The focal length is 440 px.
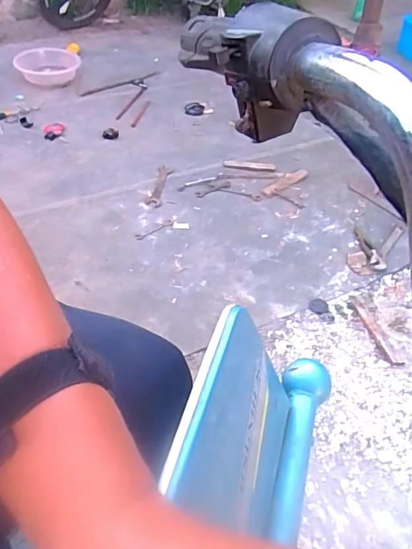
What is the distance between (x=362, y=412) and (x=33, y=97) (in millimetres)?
2004

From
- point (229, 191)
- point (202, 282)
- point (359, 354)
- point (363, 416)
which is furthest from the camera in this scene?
point (229, 191)

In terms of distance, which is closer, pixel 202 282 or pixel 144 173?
pixel 202 282

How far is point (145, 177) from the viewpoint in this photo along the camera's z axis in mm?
1745

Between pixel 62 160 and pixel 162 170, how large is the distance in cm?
46.3

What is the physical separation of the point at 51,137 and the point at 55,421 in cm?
202.1

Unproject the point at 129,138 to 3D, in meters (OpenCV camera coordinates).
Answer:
(-0.338, -0.604, 1.954)

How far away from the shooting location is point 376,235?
1.54m

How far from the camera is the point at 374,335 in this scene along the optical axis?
4.188 feet

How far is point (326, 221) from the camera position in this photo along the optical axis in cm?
159.2

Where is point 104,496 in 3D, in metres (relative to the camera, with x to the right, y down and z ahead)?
(-0.038, 0.083, 0.166)

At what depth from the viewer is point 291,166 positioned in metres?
1.84

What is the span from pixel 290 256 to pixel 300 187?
38.7 centimetres

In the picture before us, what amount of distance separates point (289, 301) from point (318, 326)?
11.5 cm

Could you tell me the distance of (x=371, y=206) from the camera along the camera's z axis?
1.65 meters

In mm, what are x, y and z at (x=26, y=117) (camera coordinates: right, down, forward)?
(-827, -726, 2034)

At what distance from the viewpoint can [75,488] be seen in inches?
6.49

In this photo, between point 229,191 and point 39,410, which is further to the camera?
point 229,191

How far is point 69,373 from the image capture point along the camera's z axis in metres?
0.20

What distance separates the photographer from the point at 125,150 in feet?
6.22

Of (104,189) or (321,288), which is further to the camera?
(104,189)

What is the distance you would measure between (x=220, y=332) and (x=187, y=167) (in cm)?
155.7

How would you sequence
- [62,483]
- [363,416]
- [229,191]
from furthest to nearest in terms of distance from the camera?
[229,191] > [363,416] > [62,483]
